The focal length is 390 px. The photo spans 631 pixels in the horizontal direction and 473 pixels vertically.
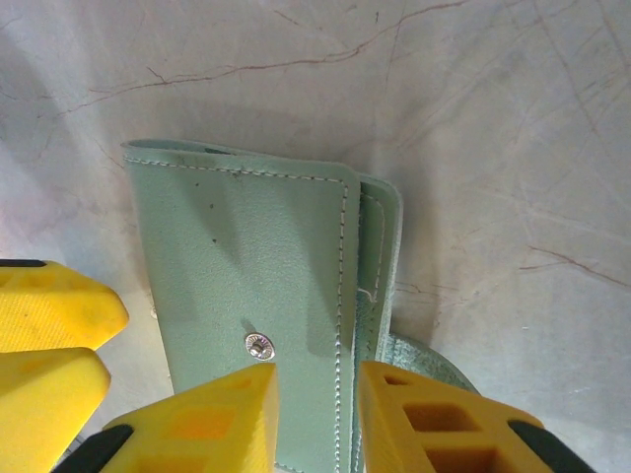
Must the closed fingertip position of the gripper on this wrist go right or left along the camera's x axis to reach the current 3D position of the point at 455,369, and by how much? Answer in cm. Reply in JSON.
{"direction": "right", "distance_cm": 3.3}

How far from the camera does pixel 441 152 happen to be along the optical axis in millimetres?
78

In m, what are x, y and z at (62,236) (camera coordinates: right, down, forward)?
(-0.115, -0.001, 0.177)

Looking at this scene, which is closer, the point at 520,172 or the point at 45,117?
the point at 520,172

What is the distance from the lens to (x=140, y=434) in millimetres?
62

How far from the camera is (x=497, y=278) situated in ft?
0.269

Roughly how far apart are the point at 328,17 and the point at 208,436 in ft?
0.284

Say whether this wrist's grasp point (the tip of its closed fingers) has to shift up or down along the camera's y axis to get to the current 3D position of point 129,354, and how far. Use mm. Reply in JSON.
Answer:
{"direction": "down", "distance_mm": 22}

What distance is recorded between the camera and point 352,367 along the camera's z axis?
3.91 inches

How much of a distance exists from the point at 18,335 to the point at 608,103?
0.172m

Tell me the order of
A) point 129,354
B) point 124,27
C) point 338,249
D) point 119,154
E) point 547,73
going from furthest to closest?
point 129,354, point 119,154, point 124,27, point 338,249, point 547,73

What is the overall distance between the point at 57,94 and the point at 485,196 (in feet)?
0.482

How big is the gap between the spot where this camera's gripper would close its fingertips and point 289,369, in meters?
0.017

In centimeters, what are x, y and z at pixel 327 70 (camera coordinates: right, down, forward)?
(0.4, -3.7, 8.4)

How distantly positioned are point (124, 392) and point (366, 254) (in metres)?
0.184

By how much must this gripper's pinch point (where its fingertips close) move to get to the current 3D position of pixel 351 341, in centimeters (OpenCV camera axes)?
(0.8, -1.0, 0.3)

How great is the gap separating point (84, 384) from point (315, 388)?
0.207 feet

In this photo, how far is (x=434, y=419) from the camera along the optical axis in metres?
0.072

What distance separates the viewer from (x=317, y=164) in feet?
0.268

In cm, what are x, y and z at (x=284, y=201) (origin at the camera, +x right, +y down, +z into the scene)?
(-0.6, -0.8, 8.8)

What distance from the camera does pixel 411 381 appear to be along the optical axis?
0.255 ft

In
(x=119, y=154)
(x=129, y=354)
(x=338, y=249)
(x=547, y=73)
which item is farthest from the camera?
(x=129, y=354)

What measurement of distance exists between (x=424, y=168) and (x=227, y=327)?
69mm

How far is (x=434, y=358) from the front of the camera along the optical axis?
0.308ft

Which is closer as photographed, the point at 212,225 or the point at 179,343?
the point at 212,225

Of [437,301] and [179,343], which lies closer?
[437,301]

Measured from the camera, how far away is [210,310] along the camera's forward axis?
112 millimetres
